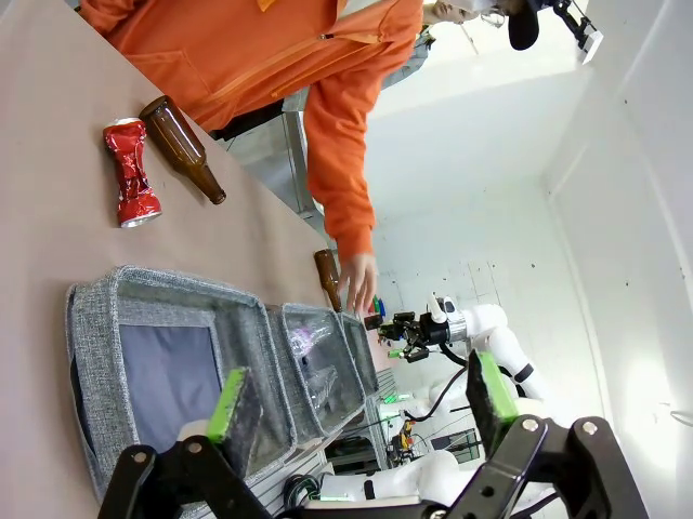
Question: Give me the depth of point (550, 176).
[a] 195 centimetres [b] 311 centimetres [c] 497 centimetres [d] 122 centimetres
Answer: b

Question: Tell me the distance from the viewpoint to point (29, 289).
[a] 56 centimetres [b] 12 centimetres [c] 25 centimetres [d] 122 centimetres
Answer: c

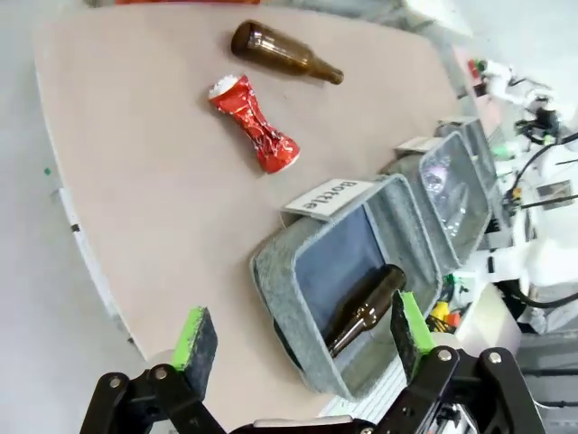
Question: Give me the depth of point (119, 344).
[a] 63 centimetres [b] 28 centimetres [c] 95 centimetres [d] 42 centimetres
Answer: c

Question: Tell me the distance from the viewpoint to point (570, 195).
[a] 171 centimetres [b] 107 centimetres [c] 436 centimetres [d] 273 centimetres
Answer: a

